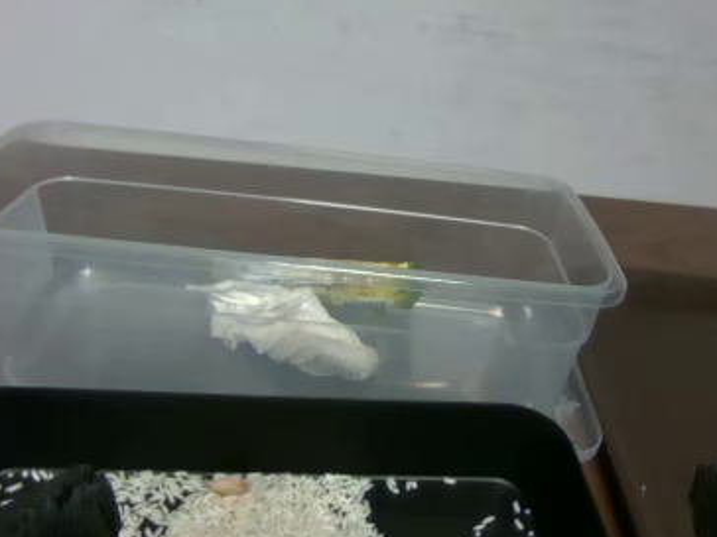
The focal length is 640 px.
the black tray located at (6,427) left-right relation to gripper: Left
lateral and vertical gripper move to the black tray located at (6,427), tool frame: 0.17 m left and 0.11 m down
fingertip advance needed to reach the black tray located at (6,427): 0.14 m
